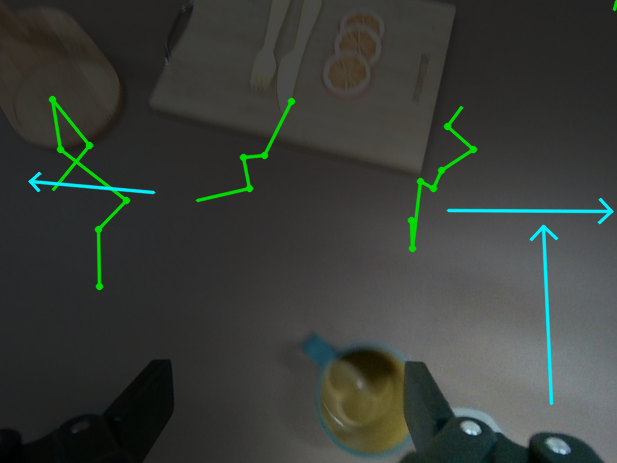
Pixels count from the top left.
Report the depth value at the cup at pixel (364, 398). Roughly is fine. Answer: Roughly 37 centimeters
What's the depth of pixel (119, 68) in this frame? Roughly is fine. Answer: Roughly 50 centimeters
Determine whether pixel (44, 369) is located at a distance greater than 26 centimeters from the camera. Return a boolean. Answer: True
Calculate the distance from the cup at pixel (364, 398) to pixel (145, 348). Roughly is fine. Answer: Roughly 23 centimeters
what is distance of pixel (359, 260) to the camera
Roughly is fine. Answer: Roughly 43 centimeters
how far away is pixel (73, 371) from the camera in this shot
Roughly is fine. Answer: Roughly 40 centimeters
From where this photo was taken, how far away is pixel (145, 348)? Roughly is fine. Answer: Roughly 40 centimeters
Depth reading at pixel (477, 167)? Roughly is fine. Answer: Roughly 45 centimeters
